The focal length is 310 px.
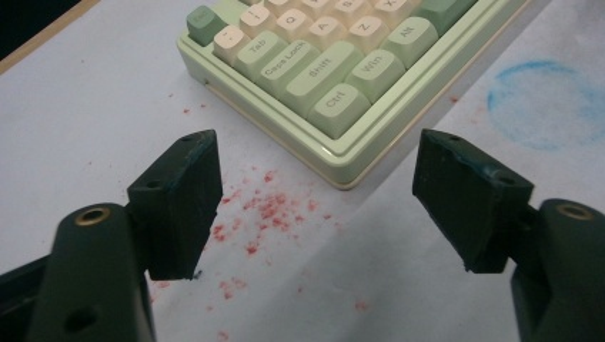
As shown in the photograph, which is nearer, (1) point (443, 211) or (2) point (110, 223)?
(2) point (110, 223)

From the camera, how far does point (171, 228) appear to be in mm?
76

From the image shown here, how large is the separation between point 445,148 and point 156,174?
3.28 inches

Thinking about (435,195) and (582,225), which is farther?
(435,195)

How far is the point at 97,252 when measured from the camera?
6.1 cm

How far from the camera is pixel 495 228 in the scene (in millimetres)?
78

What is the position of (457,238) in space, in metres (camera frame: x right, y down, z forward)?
(0.045, 0.020, 0.090)

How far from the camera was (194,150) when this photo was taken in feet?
0.304

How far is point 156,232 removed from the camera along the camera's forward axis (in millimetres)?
77

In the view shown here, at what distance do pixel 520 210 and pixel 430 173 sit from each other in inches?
1.24

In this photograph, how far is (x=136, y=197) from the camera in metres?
0.073

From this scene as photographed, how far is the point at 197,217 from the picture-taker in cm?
9.0

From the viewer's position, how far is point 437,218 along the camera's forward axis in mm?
101

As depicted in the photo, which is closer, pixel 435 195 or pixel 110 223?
pixel 110 223

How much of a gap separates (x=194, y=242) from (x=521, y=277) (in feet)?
0.274

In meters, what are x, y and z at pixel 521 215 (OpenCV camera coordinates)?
(0.055, 0.011, 0.077)

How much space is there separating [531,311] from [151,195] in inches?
3.51

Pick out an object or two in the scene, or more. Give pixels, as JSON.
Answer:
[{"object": "keyboard", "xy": [321, 64]}, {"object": "blue ring stain", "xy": [547, 103]}]
